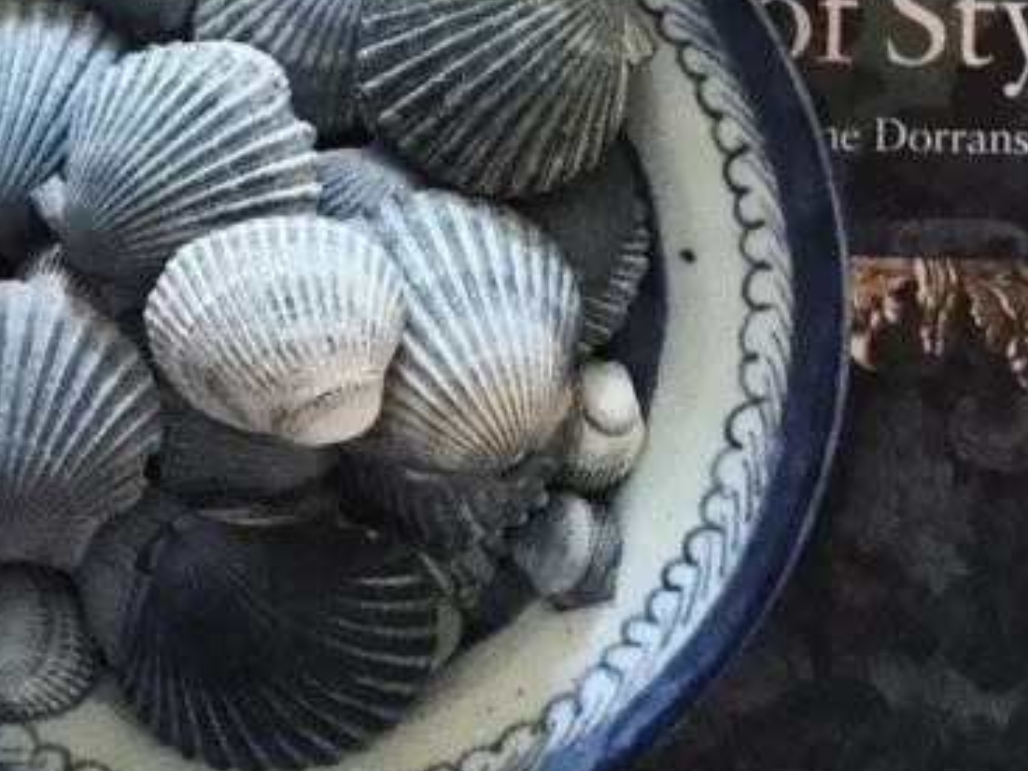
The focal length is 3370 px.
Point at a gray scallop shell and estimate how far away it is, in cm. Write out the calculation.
Location: (278, 640)
Opposite edges: (124, 660), (446, 621)
Size in the image = √((446 - 124)² + (660 - 621)²) = 324 px
Physical size ≈ 4.7 cm
Distance = focal length × physical size / size in the image = 3370 × 4.7 / 324 = 48.9 cm
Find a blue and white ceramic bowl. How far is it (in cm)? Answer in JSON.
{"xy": [682, 337], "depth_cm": 50.8}
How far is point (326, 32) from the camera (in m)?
0.498
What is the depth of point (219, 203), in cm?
48.0
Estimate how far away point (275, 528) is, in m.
0.491
